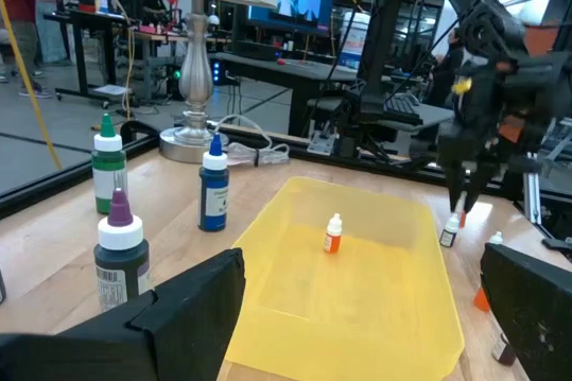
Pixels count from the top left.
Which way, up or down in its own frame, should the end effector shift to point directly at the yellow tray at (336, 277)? down
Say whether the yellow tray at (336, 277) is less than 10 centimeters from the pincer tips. no
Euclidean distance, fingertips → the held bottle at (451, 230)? 41.8 centimeters
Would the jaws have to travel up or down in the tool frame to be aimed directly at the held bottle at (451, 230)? down
